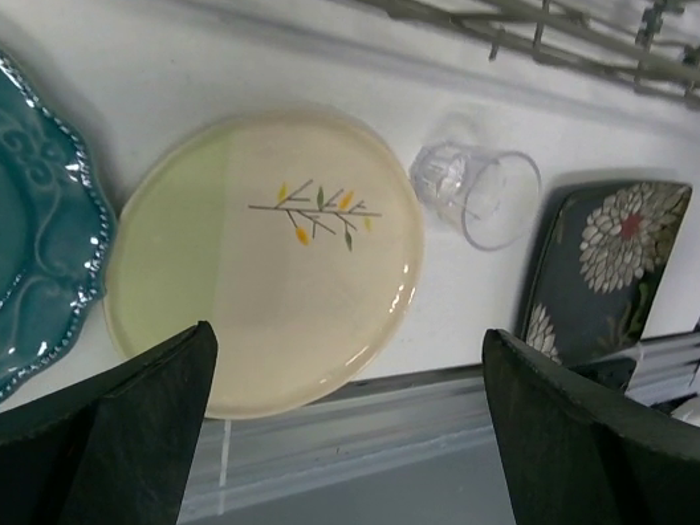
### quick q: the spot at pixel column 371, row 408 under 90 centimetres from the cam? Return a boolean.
True

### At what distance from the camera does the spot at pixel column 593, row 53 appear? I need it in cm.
39.7

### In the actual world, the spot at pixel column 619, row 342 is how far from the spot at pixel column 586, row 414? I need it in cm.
55.0

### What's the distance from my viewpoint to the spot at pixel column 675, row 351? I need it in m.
0.680

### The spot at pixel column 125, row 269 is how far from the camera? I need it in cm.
28.7

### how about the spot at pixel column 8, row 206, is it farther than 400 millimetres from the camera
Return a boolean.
False

